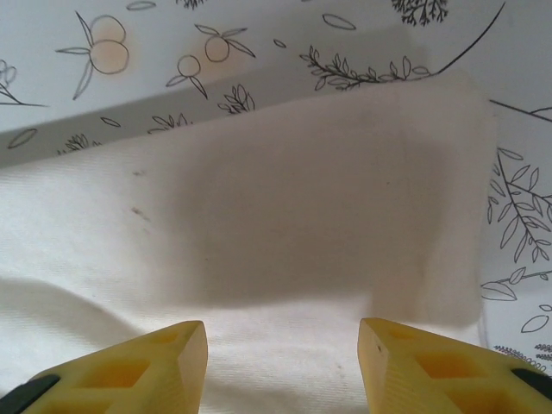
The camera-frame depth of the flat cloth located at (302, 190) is 0.097 m.
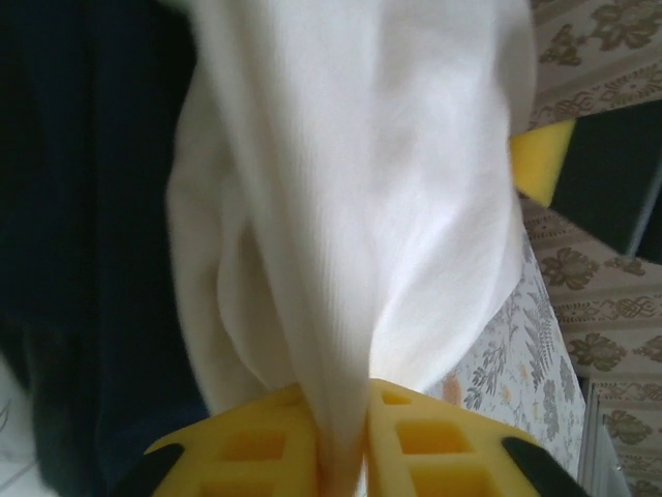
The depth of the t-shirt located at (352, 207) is 0.084 m.
